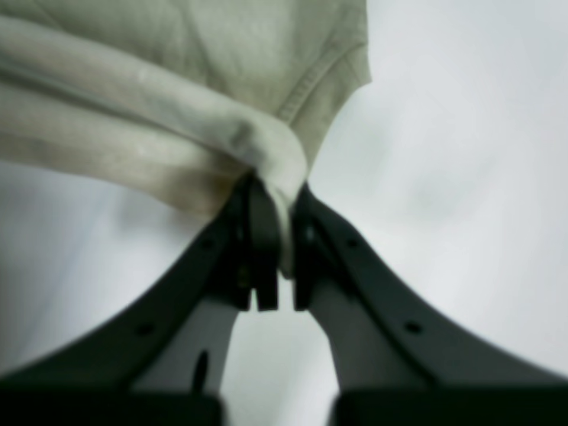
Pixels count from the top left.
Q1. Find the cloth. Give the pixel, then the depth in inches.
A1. x=107, y=118, 5.7 in

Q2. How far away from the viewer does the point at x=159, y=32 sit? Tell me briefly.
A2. Around 6.0 in.

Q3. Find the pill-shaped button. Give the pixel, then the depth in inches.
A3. I can't see the pill-shaped button here.

